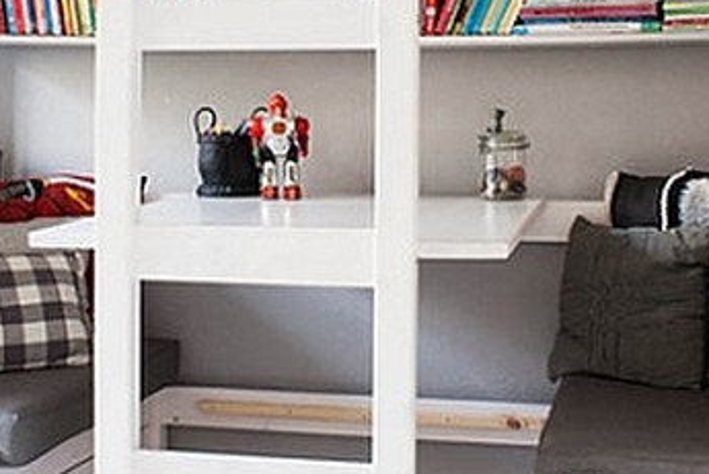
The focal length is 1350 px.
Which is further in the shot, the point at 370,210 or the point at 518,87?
the point at 518,87

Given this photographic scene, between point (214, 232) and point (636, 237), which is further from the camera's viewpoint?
point (636, 237)

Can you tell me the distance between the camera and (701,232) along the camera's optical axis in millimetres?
2726

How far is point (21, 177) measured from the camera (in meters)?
3.59

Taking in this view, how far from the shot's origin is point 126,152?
2.22 m

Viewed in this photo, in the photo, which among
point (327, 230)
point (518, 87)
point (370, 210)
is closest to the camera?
point (327, 230)

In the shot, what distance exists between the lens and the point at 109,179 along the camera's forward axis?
2235 mm

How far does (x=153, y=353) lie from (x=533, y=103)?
1109 millimetres

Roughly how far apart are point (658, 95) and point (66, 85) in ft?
4.99

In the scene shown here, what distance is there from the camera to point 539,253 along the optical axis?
3290 mm

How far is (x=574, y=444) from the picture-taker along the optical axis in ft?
7.31

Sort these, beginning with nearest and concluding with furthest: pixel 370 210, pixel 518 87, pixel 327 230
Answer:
pixel 327 230
pixel 370 210
pixel 518 87

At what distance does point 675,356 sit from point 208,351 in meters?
1.29

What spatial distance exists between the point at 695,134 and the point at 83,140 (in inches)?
61.2

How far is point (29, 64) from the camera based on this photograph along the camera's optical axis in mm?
3574

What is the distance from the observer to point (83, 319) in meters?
2.93

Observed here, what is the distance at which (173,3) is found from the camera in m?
2.20

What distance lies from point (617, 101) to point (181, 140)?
1.10m

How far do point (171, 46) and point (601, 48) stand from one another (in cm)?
135

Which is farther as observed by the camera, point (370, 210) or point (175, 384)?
point (175, 384)

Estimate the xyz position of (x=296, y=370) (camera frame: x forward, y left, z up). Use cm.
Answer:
(346, 15, -34)

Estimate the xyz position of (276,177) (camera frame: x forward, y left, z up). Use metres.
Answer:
(3.18, 0.18, 0.14)

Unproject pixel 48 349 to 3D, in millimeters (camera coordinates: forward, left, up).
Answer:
(2836, 642, -236)
